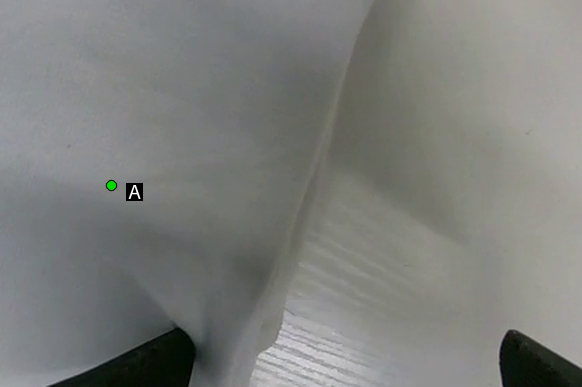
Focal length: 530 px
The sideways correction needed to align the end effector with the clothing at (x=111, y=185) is six centimetres to the left.
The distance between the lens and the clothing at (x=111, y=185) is thirteen centimetres.
